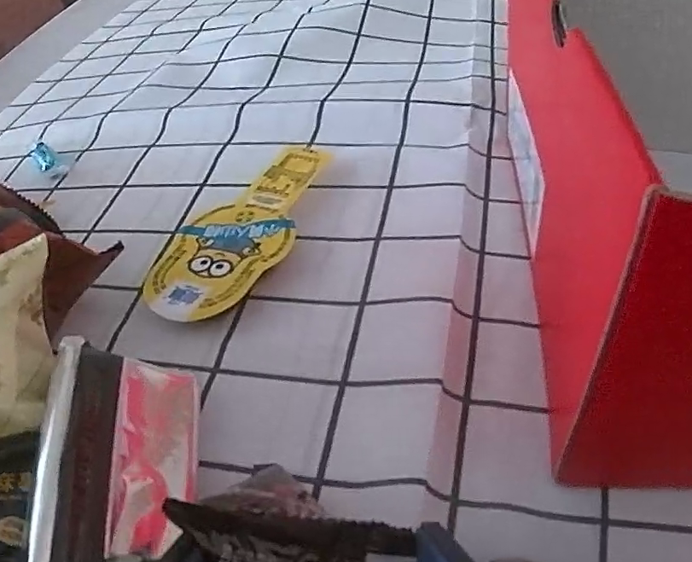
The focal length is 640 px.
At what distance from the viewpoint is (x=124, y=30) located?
53.9 centimetres

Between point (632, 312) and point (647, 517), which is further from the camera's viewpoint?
point (647, 517)

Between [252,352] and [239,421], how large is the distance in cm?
3.1

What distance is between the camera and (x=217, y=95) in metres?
0.400

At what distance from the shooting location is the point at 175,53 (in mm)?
473

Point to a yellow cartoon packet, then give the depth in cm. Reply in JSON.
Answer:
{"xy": [230, 250], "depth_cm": 26.2}

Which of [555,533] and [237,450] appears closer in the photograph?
[555,533]

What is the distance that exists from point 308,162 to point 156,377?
0.489ft

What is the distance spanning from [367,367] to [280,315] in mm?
44

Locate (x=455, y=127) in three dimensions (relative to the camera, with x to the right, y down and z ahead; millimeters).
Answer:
(59, -84, 334)

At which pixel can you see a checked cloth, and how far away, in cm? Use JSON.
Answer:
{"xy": [376, 146], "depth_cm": 32.9}

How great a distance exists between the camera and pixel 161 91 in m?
0.408

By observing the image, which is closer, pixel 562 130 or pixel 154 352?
pixel 562 130

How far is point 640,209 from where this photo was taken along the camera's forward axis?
0.374ft

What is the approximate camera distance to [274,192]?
0.951ft

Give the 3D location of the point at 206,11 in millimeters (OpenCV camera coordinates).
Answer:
(-125, -255, 546)

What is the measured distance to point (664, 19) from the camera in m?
0.270

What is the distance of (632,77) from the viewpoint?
29.3 cm

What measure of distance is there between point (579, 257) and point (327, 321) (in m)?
0.105
